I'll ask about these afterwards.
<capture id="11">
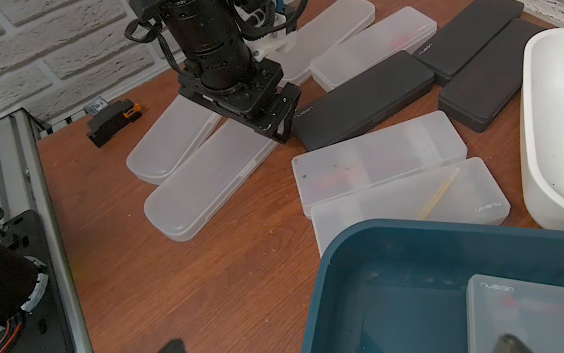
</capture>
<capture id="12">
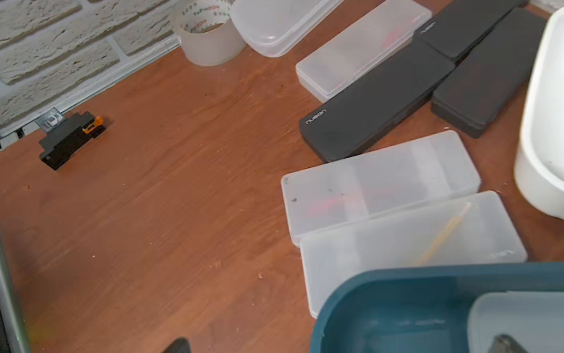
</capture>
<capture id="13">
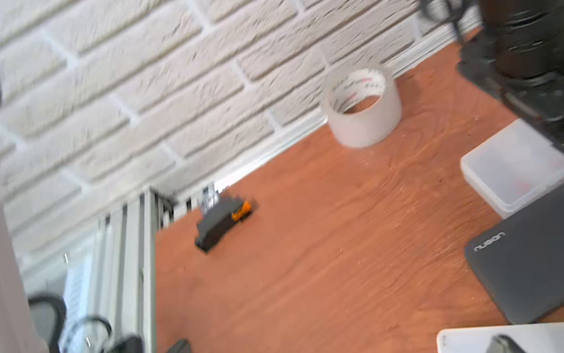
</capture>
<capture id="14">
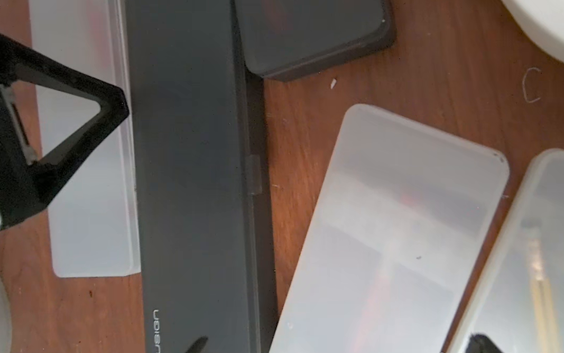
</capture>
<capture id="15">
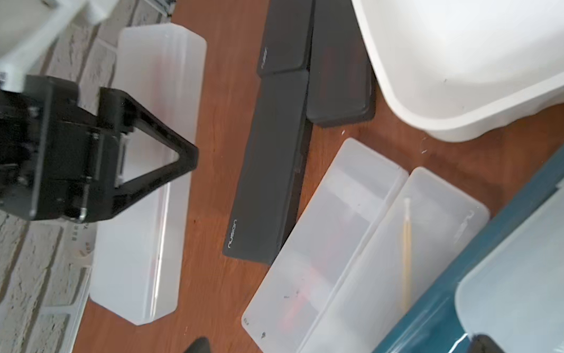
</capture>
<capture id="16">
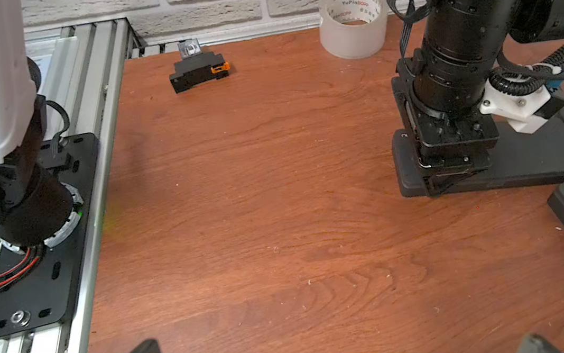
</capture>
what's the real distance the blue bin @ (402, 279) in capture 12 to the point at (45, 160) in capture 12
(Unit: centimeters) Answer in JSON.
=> {"answer_cm": 42.7}
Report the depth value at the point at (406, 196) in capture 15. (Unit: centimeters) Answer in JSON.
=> {"answer_cm": 29.1}
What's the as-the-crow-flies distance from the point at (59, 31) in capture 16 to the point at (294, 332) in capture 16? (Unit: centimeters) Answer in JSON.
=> {"answer_cm": 53.7}
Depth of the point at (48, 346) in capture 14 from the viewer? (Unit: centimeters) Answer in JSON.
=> {"answer_cm": 31.8}
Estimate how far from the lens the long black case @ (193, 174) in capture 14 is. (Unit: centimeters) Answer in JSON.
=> {"answer_cm": 19.8}
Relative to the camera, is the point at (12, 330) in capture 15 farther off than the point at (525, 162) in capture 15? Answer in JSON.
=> {"answer": true}
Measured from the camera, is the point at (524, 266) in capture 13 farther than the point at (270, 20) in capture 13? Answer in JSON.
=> {"answer": false}
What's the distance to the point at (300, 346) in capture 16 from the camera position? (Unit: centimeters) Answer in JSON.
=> {"answer_cm": 31.3}
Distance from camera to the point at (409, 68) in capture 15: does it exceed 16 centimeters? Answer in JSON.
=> {"answer": true}
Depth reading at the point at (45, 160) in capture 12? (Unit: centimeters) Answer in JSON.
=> {"answer_cm": 47.1}
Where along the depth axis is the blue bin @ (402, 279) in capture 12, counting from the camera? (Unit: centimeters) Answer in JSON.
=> {"answer_cm": 25.7}
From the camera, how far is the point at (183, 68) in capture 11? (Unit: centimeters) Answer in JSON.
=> {"answer_cm": 38.1}
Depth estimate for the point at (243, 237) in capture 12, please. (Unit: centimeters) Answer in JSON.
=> {"answer_cm": 38.4}
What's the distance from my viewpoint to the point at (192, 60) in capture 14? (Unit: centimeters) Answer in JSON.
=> {"answer_cm": 19.4}
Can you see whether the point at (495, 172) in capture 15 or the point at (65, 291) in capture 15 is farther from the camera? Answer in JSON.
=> {"answer": "point at (65, 291) in capture 15"}
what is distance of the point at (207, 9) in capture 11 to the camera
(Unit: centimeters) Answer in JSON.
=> {"answer_cm": 30.4}
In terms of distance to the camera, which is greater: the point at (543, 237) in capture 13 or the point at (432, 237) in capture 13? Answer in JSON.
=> {"answer": "point at (432, 237) in capture 13"}
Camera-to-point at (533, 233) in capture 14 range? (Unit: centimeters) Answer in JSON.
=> {"answer_cm": 11.9}
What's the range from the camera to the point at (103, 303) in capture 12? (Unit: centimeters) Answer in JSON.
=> {"answer_cm": 38.4}
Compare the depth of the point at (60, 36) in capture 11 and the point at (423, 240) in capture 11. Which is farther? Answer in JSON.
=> {"answer": "point at (60, 36) in capture 11"}
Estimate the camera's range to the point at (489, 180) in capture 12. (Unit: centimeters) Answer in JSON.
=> {"answer_cm": 34.4}
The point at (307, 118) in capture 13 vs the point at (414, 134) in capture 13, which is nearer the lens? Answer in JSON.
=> {"answer": "point at (414, 134) in capture 13"}
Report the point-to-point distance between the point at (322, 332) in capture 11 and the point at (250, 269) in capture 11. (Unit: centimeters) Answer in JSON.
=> {"answer_cm": 12.3}
